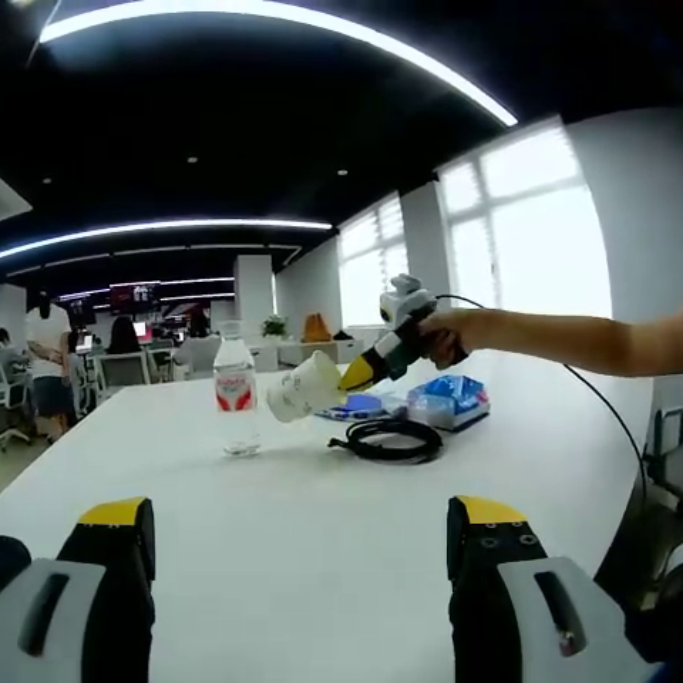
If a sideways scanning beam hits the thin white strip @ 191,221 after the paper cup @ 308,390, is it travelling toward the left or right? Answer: left
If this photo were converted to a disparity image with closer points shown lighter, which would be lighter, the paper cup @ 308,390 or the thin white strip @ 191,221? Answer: the paper cup
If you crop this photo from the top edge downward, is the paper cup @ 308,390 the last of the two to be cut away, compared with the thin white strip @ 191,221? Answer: yes
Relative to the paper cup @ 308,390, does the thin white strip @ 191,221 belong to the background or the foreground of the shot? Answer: the background
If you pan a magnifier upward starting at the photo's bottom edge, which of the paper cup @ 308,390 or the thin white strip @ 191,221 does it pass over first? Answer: the paper cup
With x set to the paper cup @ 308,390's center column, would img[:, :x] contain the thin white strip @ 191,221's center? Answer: yes
